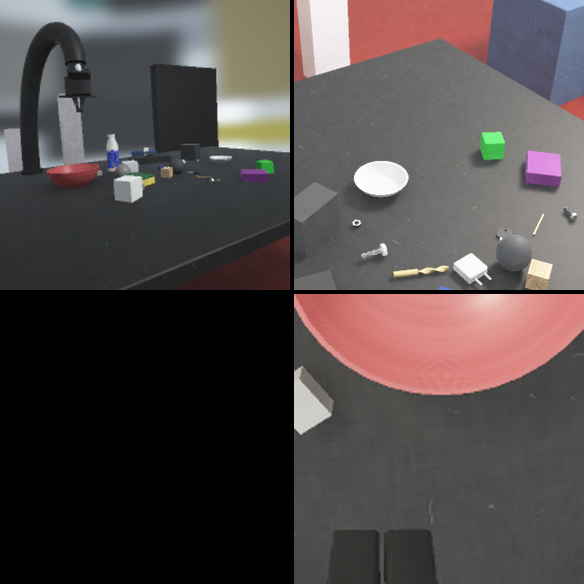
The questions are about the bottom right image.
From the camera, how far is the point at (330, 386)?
about 37.9 cm
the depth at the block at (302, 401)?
about 36.3 cm
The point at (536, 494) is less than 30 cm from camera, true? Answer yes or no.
no
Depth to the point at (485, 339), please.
about 33.7 cm
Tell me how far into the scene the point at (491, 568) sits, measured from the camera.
about 49.3 cm
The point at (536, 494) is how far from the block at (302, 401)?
about 19.3 cm
